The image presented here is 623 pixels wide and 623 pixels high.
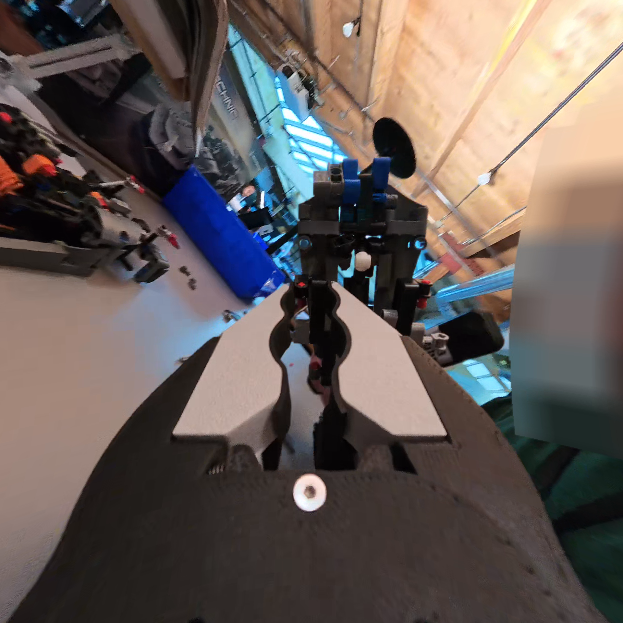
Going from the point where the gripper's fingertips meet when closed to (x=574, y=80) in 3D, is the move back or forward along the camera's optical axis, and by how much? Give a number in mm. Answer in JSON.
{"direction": "forward", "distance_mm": 1850}

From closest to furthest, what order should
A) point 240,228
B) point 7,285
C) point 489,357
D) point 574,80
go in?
point 7,285 < point 240,228 < point 574,80 < point 489,357

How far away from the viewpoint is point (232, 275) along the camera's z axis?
0.558m

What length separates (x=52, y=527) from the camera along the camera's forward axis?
9.3 centimetres

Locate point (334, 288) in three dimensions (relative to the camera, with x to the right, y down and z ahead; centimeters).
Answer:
(1.1, -1.1, 12.4)

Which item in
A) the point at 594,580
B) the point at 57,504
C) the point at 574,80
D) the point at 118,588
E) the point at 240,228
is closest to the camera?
the point at 118,588

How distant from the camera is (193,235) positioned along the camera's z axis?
55.7 centimetres

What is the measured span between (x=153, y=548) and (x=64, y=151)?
293 mm

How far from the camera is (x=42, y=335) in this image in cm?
13.8

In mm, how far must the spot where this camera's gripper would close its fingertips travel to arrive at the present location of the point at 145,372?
134

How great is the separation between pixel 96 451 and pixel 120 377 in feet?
0.164

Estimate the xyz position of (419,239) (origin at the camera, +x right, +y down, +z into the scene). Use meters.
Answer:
(0.058, -0.039, 0.141)

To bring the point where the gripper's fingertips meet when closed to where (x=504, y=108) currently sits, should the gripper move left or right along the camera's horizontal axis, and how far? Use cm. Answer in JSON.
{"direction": "right", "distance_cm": 187.6}

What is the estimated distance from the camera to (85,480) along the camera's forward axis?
11.1 centimetres

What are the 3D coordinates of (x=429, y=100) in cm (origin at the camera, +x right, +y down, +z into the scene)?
(143.2, -255.2, 316.5)

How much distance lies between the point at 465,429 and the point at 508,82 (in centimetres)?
357.7

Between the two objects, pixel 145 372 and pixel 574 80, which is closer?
pixel 145 372

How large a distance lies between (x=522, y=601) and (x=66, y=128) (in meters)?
0.592

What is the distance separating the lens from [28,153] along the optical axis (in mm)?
158

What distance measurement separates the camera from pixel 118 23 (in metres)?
0.353

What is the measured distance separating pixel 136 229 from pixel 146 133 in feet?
1.213

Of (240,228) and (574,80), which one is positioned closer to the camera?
(240,228)

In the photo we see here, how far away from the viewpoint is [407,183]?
4.357 m

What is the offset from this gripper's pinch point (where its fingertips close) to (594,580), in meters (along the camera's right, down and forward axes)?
(0.192, 0.198, 0.025)

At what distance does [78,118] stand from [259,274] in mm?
352

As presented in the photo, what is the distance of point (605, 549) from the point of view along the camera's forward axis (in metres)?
0.186
